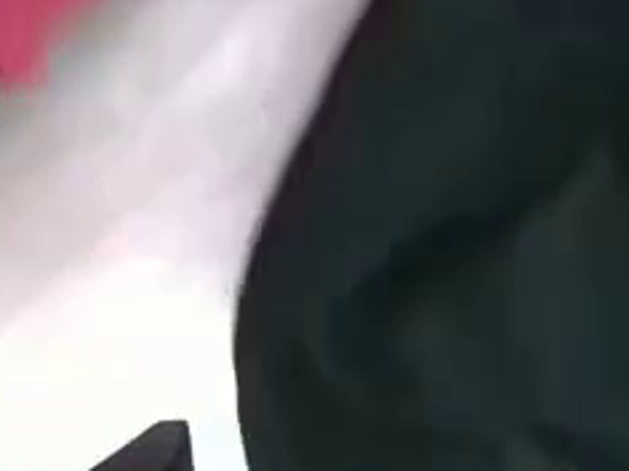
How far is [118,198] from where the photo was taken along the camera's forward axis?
18.4 cm

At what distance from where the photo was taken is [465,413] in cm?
17.4

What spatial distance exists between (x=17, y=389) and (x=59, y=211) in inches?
1.52

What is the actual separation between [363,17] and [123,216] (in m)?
0.069

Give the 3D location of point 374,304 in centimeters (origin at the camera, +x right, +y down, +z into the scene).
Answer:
(1.2, 1.5, 17.9)

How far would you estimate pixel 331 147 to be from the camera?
0.188 m

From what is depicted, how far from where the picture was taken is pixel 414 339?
0.177 metres

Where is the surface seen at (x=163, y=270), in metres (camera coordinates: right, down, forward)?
(-0.032, 0.007, 0.180)

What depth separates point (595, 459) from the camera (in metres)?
0.092

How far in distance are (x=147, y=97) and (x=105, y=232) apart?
0.031m

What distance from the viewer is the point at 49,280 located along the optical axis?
178 mm

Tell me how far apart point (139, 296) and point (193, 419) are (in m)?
0.028

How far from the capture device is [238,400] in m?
0.172

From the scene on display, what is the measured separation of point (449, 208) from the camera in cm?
18.6

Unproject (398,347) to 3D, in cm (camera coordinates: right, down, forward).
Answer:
(1.7, 2.3, 17.6)

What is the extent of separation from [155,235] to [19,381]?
41mm

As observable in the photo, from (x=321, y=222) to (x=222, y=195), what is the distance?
0.022m

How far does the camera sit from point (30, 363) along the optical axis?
6.79 inches
